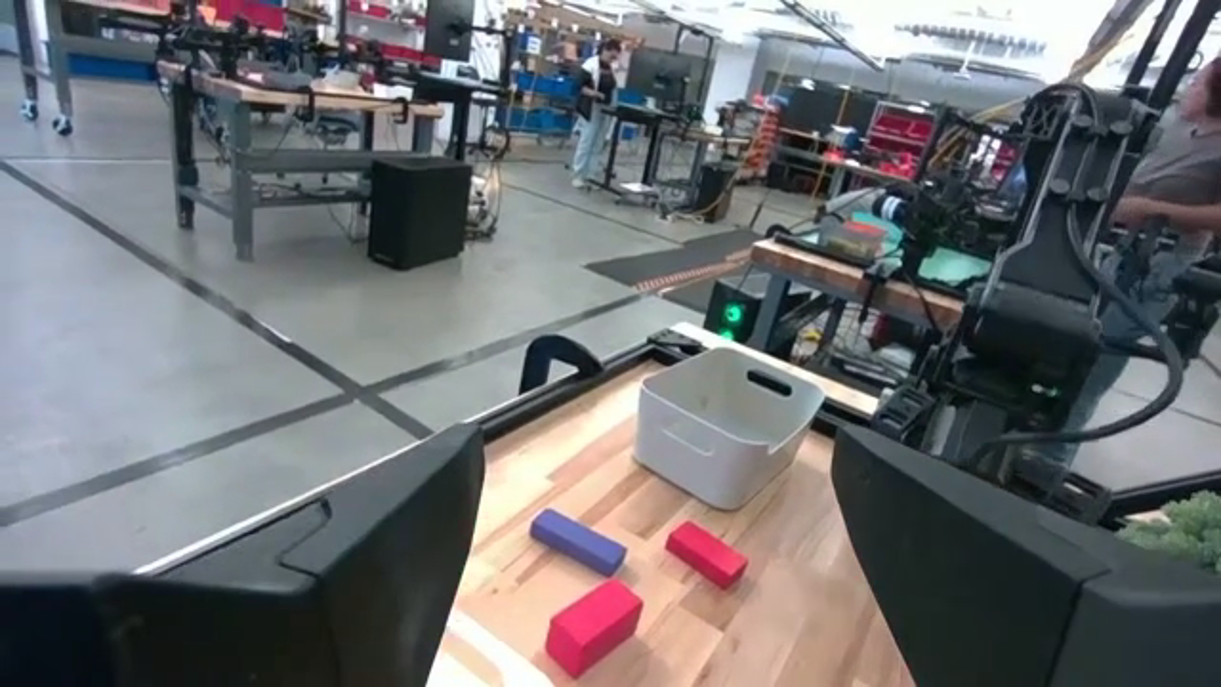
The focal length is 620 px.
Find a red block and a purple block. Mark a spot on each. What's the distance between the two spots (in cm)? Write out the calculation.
Red block: at (596, 623), depth: about 39.4 cm
Purple block: at (558, 531), depth: about 48.6 cm
Offset across the image: about 4.6 cm
Depth offset = 48.6 - 39.4 = 9.2 cm
Distance = sqrt(offset across the image^2 + depth offset^2) = sqrt(4.6^2 + 9.2^2) = 10.3 cm
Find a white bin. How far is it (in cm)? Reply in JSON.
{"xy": [727, 409], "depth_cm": 73.7}
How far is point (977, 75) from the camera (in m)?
4.524
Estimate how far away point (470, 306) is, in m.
3.201
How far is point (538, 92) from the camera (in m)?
5.238
